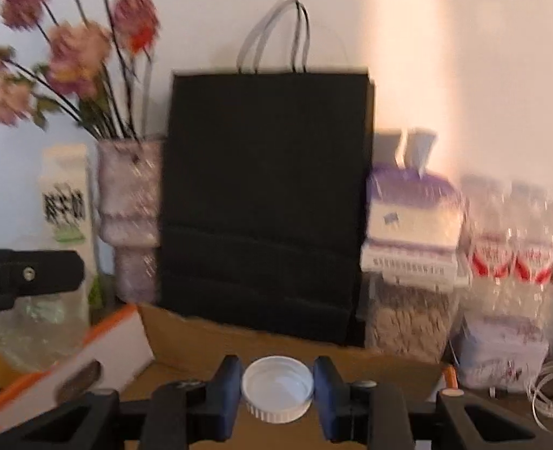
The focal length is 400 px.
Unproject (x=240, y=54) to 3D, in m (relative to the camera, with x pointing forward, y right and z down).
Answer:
(0.551, -0.052, -0.250)

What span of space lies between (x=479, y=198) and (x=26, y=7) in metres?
0.670

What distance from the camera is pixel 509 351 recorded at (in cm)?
38.1

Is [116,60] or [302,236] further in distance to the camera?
[116,60]

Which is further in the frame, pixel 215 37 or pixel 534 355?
pixel 215 37

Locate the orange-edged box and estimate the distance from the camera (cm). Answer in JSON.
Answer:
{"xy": [71, 376], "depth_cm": 30.9}

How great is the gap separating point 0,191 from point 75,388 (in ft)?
2.370

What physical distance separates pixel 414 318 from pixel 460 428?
384 millimetres

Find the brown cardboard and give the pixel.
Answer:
(276, 346)

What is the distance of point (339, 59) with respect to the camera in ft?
1.674

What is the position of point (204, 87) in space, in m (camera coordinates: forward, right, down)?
(0.472, -0.088, -0.170)

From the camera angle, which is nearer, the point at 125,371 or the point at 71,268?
the point at 71,268

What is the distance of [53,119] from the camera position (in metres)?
0.694

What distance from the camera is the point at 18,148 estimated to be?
29.45 inches

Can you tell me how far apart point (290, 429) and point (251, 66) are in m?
0.468

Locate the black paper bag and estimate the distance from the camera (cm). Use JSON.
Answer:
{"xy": [268, 205], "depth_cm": 46.6}

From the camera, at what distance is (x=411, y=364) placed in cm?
33.5

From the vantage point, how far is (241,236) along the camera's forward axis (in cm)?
48.7

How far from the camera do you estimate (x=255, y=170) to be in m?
0.465

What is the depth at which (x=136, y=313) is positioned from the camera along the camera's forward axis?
410mm
